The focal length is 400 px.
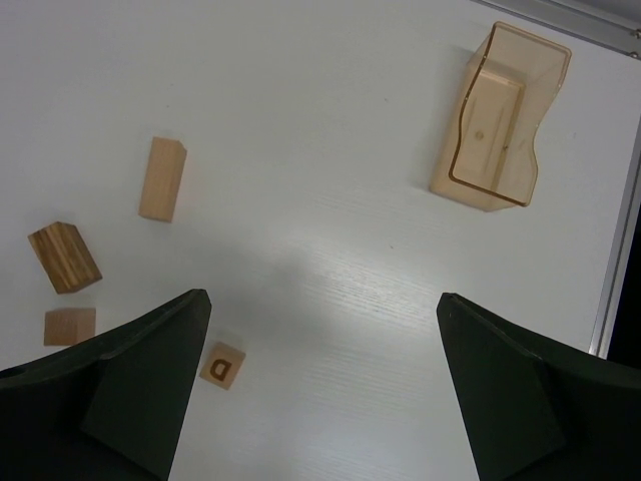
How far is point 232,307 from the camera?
0.385m

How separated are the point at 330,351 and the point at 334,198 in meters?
0.152

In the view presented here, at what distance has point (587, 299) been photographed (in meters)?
0.417

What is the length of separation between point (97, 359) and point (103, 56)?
41.3 cm

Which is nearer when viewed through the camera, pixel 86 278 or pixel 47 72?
pixel 86 278

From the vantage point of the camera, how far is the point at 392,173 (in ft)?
1.338

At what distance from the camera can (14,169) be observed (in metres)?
0.375

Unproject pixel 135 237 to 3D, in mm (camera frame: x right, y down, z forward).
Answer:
(-187, -7, 381)

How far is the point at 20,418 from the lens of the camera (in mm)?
58

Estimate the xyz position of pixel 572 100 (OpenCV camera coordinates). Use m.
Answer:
(0.270, -0.160, 0.431)

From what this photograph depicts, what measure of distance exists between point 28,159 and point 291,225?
26.2 centimetres

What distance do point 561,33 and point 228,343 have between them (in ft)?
1.608

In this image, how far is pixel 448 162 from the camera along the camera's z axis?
15.14 inches

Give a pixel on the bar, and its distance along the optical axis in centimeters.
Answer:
(162, 178), 36.0 centimeters

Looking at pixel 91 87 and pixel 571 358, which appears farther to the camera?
pixel 91 87

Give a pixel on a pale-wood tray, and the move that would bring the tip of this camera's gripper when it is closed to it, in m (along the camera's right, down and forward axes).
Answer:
(501, 116), offset (0.189, -0.160, 0.271)

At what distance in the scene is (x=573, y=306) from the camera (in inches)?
16.36

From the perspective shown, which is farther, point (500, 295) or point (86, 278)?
point (500, 295)

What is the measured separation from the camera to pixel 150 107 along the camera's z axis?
1.281ft
